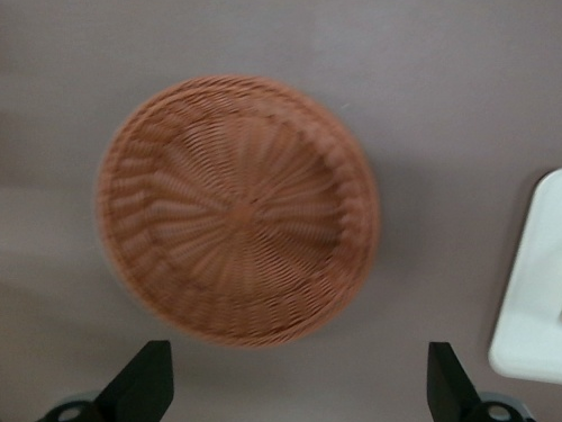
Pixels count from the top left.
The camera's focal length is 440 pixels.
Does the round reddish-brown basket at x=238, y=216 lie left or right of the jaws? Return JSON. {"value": "left"}
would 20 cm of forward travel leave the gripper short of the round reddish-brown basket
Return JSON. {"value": true}
